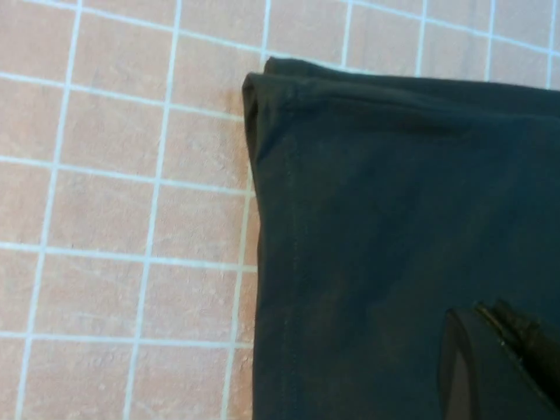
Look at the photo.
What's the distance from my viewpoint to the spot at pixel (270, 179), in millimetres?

Roughly 285 mm.

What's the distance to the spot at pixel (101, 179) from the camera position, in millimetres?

Roughly 263 mm.

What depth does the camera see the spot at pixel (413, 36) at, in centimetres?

Roughly 32.1 cm.

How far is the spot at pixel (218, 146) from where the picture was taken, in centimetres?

Roughly 28.1 cm.

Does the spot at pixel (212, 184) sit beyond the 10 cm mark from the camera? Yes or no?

Yes.

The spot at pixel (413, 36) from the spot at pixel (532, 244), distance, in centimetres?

Roughly 14.6 cm.

